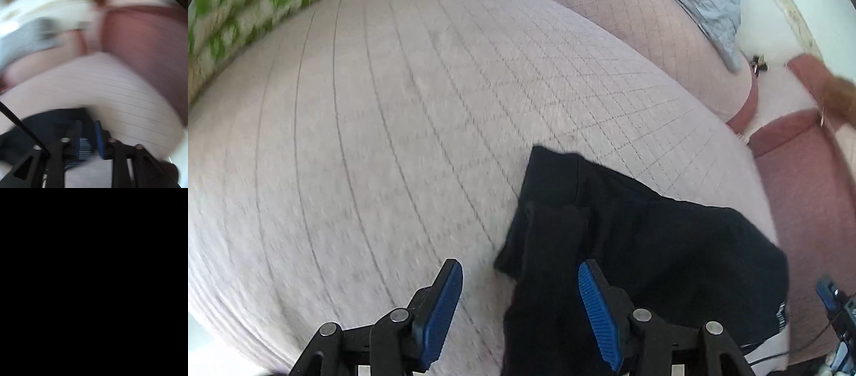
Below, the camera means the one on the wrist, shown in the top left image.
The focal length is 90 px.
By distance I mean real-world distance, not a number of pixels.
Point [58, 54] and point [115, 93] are 464 millimeters apart.
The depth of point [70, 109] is 247 millimeters.
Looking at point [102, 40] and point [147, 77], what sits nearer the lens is point [147, 77].
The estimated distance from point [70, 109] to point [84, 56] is 435 millimeters.
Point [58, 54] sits 515 millimeters from the camera.
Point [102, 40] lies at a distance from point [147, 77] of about 398 millimeters.
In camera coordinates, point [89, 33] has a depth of 563 millimeters.
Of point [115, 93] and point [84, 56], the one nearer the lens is point [115, 93].
